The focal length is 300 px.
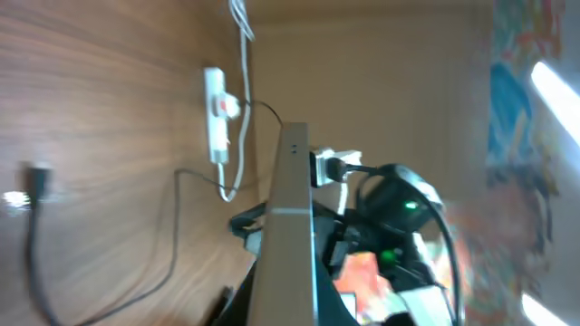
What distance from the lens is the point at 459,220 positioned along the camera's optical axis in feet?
8.089

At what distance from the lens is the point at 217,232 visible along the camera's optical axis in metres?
0.679

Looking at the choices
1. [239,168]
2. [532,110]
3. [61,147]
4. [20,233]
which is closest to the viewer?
[20,233]

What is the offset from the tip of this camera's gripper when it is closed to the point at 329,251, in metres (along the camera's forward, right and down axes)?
(0.201, 0.040, 0.055)

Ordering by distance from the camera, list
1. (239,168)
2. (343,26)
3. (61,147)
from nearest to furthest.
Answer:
(61,147) → (239,168) → (343,26)

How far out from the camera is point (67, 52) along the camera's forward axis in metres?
0.286

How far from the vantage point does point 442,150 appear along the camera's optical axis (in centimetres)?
99.5

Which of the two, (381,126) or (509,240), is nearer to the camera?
(381,126)

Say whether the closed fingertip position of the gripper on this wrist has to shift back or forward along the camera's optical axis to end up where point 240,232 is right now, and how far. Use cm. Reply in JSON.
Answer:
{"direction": "forward", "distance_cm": 18.3}

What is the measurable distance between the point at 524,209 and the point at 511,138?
607mm

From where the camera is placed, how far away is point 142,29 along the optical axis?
407mm

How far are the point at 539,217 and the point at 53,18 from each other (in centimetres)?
315.4

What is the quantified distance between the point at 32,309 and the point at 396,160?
0.974 meters

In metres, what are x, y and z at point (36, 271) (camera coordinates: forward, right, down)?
(0.253, -0.221, 0.094)

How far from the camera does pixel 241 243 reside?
2.844ft

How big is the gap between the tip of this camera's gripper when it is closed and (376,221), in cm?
26.4

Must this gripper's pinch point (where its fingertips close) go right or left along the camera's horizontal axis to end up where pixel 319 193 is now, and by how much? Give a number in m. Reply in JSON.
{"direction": "right", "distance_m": 0.032}

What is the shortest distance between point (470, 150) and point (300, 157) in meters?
1.072

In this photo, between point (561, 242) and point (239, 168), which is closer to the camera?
point (239, 168)

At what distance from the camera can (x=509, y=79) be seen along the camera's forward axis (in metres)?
2.285

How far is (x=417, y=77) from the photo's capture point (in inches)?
38.16

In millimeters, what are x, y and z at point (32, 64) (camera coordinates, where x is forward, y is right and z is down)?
(252, -224, -86)

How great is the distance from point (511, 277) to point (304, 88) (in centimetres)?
264.5

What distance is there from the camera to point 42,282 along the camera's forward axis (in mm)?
257

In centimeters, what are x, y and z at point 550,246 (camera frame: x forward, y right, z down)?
(239.6, 214.4, 68.4)

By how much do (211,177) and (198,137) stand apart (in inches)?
4.19

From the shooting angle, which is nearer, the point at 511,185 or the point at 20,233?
the point at 20,233
